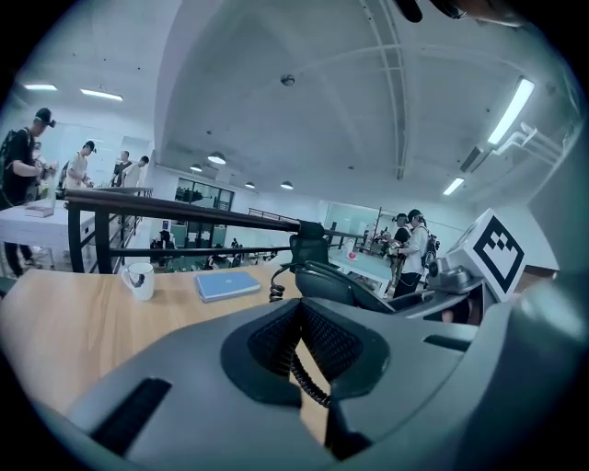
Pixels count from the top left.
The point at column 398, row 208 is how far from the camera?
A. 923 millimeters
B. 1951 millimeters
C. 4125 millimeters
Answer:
C. 4125 millimeters
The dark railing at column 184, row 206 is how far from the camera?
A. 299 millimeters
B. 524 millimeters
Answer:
B. 524 millimeters
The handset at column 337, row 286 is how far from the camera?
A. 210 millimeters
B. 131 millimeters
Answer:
B. 131 millimeters
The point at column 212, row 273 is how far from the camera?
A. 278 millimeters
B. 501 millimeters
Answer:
B. 501 millimeters
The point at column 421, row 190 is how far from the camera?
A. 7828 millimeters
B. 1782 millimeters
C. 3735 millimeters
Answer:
C. 3735 millimeters
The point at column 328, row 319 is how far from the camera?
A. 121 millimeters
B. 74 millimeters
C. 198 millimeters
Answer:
B. 74 millimeters
